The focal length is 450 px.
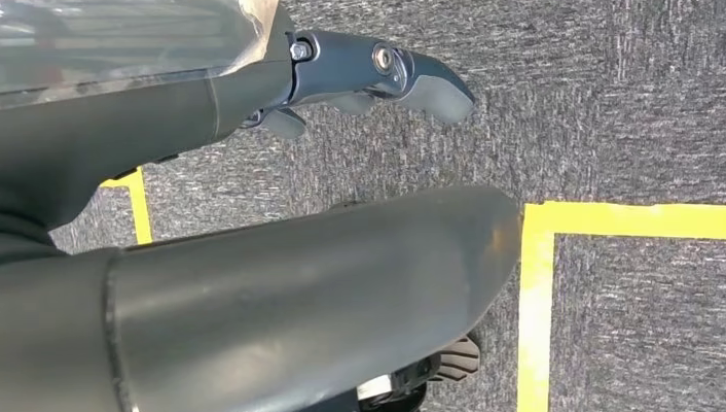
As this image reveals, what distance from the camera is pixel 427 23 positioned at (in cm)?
63.0

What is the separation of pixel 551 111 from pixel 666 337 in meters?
0.353

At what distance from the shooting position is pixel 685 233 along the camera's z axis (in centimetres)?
59.1

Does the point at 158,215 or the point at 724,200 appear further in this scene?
the point at 158,215

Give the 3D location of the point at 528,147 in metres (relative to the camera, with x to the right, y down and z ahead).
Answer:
(0.231, -0.081, 0.622)

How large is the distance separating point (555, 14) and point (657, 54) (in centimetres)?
13.9

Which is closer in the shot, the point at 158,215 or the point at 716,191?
the point at 716,191

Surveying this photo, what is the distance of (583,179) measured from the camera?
0.611m

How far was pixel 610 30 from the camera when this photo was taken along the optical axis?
58.2 cm

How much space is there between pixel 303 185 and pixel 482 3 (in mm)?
372

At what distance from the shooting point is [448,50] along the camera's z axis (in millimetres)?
629

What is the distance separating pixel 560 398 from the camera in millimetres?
654

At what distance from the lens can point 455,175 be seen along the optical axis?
2.136ft

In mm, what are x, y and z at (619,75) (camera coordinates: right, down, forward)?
(339, -172, 586)

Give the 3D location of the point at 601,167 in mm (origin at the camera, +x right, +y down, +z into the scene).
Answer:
(325, -53, 605)

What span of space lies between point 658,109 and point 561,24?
16.9 cm

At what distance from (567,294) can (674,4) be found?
0.403 metres

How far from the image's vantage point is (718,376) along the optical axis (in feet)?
1.986

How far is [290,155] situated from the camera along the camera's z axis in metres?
0.711

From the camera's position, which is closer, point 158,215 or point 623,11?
point 623,11

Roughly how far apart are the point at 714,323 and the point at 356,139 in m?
0.560
